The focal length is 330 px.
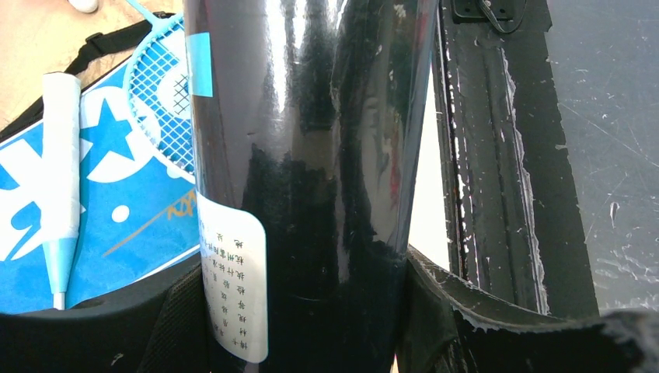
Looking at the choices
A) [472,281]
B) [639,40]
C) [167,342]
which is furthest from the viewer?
[639,40]

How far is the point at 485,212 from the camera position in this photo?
31.3 cm

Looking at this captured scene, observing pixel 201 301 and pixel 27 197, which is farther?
pixel 27 197

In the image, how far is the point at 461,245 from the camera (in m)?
0.305

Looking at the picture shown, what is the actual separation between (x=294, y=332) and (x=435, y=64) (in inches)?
14.11

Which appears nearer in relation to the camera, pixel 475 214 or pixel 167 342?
pixel 167 342

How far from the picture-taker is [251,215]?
7.5cm

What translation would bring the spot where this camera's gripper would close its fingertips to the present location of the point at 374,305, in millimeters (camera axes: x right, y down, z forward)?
(19, 6, -59)

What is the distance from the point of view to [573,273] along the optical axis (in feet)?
0.956

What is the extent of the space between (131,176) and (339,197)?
309 mm

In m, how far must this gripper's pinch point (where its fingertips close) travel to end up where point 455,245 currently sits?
0.199

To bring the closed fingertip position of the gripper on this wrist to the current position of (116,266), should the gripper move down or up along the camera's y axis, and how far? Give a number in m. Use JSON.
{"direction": "down", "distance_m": 0.041}

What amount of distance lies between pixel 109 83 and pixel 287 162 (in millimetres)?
362

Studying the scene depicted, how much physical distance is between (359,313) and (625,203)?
35.1 cm

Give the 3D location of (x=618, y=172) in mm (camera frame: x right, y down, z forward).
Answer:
(276, -16, 321)

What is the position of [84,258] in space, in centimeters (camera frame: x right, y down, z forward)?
(-21.8, 6.0, 28.7)

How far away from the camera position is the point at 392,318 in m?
0.097

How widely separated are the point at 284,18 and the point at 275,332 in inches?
2.83

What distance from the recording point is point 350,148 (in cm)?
7.1

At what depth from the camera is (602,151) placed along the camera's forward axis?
32.8 centimetres

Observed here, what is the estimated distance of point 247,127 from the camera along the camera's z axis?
6.9cm

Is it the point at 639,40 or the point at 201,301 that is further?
the point at 639,40

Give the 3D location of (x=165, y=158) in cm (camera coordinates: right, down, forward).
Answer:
(-15.8, -2.9, 31.0)

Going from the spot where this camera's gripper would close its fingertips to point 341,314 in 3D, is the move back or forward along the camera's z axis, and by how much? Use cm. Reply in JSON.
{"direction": "back", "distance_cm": 6.4}

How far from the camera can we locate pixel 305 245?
0.252 ft

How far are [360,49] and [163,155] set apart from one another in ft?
0.972

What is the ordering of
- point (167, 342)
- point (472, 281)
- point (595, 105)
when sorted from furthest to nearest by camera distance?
point (595, 105), point (472, 281), point (167, 342)
